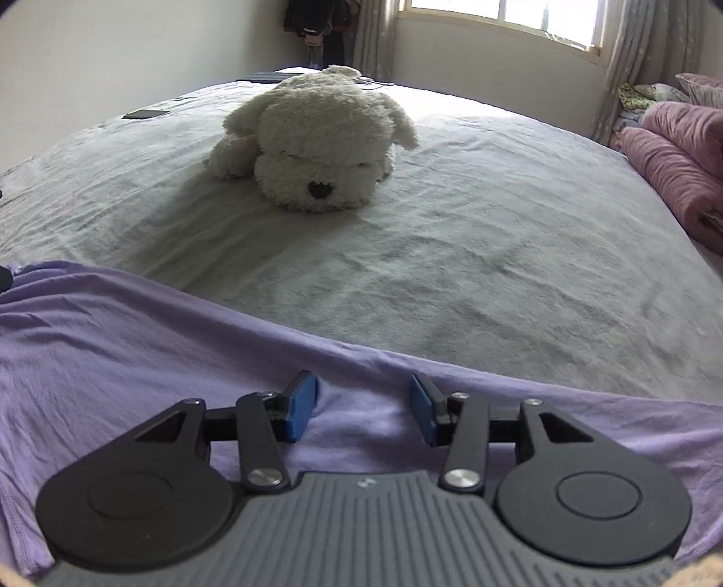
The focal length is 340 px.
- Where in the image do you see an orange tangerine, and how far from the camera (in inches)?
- The camera can't see the orange tangerine from here.
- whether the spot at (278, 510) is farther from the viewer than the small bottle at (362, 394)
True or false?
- There isn't a small bottle in this view.
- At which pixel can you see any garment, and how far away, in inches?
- (135, 339), 6.4 inches
